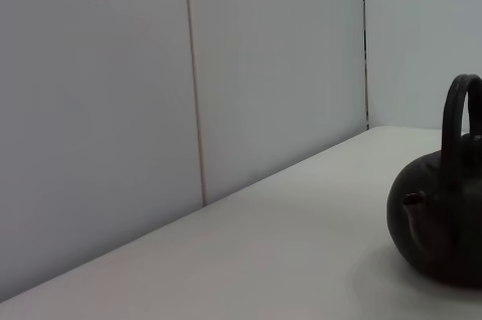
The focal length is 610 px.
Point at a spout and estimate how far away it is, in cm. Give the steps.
Position in the image: (429, 234)
Endpoints: (410, 234), (435, 220)
Span in the image = √((435 - 410)² + (234 - 220)²) = 29 px
Actual span ≈ 2.0 cm
Distance = focal length · actual span / span in the image = 610 · 2.0 / 29 = 42.1 cm
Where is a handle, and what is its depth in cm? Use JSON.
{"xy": [465, 86], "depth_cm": 46.5}
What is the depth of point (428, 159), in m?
0.50
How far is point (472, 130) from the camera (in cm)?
51.4
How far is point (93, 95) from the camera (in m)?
0.55
